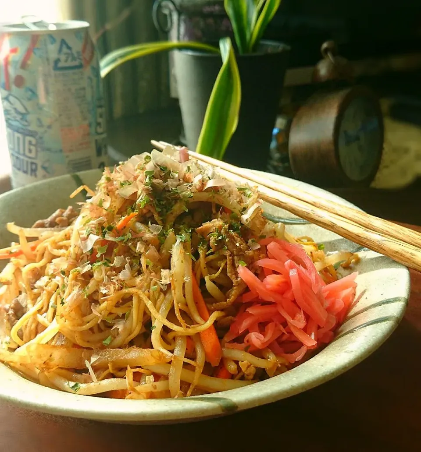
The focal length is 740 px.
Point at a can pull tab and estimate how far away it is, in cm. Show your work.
Location: (37, 23)
Edge pixels: (22, 19), (56, 28)
Size in the image = √((56 − 22)² + (28 − 19)²) = 35 px
True size ≈ 2.5 cm
Depth = focal length × true size ÷ size in the image = 740 × 2.5 ÷ 35 = 52.9 cm
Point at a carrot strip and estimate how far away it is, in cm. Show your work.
Location: (208, 333)
Edge pixels: (193, 277), (215, 366)
Size in the image = √((215 − 193)² + (366 − 277)²) = 92 px
True size ≈ 4.9 cm
Depth = focal length × true size ÷ size in the image = 740 × 4.9 ÷ 92 = 39.4 cm
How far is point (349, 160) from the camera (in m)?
0.574
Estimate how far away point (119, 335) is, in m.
0.395
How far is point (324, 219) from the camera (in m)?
0.427
